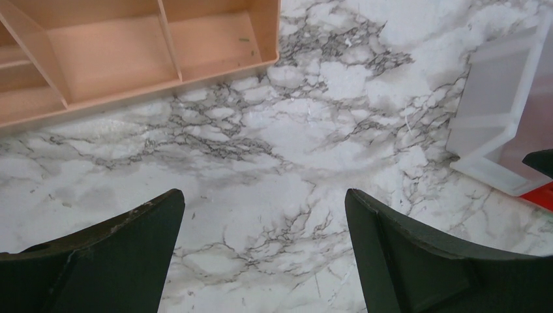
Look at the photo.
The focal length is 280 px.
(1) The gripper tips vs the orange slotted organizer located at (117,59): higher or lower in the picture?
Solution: lower
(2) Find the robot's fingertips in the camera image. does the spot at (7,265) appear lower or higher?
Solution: lower
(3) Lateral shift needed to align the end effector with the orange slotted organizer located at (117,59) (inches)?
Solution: 4.8 inches left
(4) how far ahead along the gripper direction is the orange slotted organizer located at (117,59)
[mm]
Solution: 128 millimetres
